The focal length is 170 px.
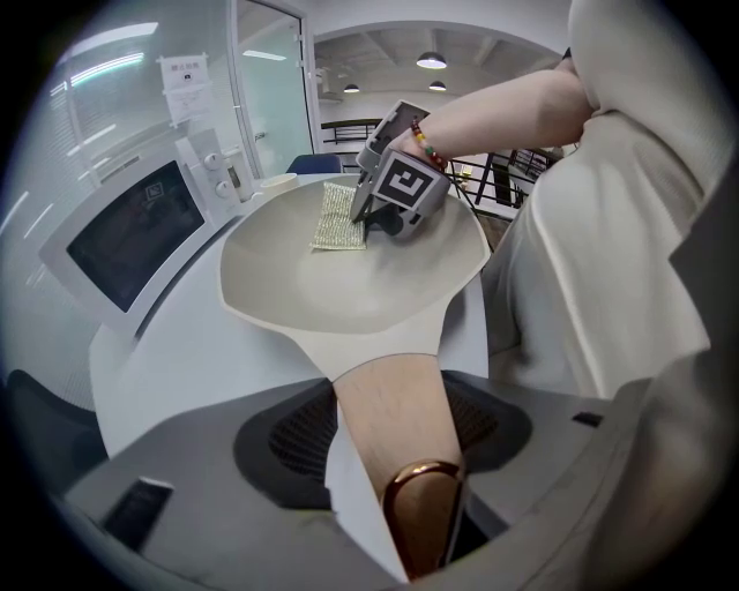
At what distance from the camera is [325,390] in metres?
0.09

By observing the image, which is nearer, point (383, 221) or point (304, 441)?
point (304, 441)

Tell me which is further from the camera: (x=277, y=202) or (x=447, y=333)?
(x=277, y=202)

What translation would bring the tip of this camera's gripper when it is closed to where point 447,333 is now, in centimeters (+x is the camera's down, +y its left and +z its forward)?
(-0.5, -7.0, 7.9)

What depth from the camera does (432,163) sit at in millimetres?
145

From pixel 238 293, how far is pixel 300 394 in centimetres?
14.2

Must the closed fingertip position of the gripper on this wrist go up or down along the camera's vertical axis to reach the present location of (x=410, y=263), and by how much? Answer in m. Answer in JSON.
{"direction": "up", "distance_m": 0.093}

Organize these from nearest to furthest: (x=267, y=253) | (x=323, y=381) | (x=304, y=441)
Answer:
(x=304, y=441) → (x=323, y=381) → (x=267, y=253)

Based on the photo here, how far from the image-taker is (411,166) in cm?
13.4

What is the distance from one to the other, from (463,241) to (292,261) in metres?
0.24

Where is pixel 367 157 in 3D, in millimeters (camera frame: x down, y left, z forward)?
(-162, 14, 180)

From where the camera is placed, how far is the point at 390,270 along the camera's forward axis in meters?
0.25

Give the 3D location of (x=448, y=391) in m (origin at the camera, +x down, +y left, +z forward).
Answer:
(0.064, -0.043, 0.096)

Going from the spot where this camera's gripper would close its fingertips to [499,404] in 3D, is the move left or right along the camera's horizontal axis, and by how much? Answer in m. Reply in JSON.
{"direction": "right", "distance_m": 0.042}

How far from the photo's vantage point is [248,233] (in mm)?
203

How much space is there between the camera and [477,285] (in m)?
0.23

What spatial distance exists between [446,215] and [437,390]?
22.0 cm

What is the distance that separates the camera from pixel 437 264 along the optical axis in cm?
21.9

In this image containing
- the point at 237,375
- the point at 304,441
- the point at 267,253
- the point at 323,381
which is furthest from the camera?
the point at 267,253

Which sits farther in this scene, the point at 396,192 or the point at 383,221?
the point at 383,221

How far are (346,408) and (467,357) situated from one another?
0.459 feet

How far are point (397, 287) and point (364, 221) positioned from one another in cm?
13.4

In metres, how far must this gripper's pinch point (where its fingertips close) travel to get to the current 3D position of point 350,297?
0.14

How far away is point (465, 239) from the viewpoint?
0.19 meters

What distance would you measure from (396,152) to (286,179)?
13.08 inches

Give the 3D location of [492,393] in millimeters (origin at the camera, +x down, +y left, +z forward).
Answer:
(48, -52, 65)

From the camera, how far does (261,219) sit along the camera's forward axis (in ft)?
0.73
